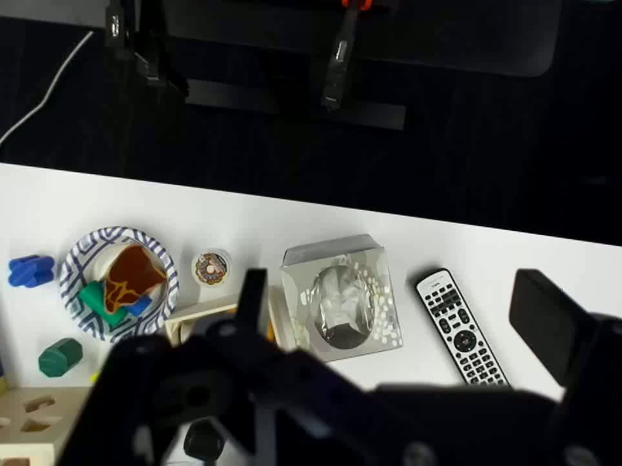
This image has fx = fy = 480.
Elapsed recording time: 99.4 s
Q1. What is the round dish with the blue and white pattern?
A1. A bowl

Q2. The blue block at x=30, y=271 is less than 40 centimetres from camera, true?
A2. no

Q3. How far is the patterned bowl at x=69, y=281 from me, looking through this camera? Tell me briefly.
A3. Roughly 60.4 centimetres from the viewpoint.

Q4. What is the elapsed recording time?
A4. The elapsed recording time is 99.4 s.

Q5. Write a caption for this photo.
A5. A robot gripper hovers over a white table holding a patterned bowl, toy blocks, a box and a remote.

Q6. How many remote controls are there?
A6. One

